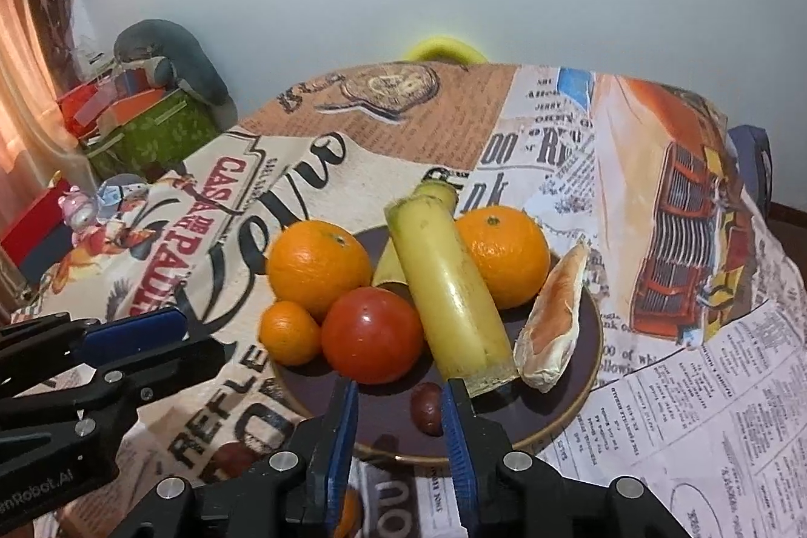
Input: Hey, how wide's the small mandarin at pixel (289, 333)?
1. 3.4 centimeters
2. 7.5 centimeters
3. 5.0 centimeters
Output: 1. 3.4 centimeters
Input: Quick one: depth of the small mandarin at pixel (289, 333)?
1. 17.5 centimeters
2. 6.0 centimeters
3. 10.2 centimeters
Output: 1. 17.5 centimeters
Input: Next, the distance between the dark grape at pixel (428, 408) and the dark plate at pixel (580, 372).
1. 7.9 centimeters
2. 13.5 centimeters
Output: 1. 7.9 centimeters
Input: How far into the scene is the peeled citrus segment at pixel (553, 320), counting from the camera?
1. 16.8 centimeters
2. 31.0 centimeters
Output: 1. 16.8 centimeters
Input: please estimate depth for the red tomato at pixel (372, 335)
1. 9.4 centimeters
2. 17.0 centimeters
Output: 2. 17.0 centimeters
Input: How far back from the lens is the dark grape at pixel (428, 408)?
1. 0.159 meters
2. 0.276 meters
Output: 1. 0.159 meters
